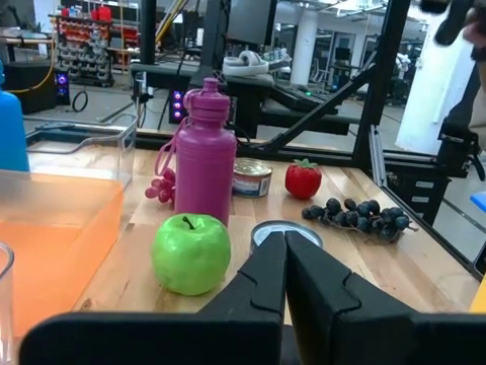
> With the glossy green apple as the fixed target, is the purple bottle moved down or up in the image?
down
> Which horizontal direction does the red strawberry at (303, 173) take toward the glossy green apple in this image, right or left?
left
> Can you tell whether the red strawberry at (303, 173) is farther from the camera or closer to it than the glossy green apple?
farther
